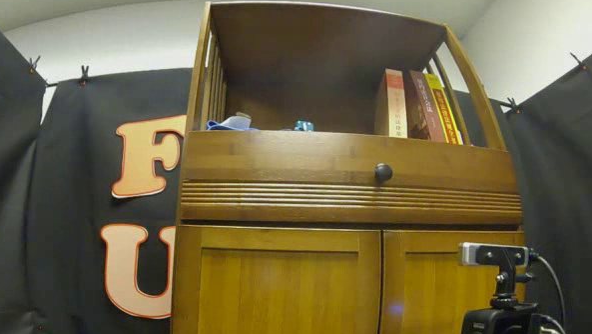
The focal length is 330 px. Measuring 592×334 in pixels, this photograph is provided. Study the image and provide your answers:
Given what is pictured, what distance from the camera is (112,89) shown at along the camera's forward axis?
105.5cm

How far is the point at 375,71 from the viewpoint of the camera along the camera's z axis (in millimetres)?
893

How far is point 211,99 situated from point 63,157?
659 millimetres

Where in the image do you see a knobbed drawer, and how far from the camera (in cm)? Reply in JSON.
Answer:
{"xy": [382, 173], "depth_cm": 44.0}

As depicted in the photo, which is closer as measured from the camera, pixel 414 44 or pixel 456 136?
pixel 456 136

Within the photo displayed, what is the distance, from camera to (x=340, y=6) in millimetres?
687

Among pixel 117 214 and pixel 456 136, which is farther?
pixel 117 214

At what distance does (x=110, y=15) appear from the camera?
5.185 ft

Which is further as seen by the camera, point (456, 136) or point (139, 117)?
point (139, 117)

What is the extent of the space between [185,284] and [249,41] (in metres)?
0.688

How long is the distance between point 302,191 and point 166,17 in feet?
5.289

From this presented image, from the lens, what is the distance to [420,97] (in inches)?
27.42

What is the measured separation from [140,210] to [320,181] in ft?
2.120

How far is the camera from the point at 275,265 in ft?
1.278

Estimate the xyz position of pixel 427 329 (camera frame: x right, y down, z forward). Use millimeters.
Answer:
(204, 246, 378)

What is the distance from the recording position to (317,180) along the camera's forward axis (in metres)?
0.442

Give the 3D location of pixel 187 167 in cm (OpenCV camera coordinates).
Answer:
(-15.3, -0.2, 43.4)

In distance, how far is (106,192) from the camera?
0.868 m
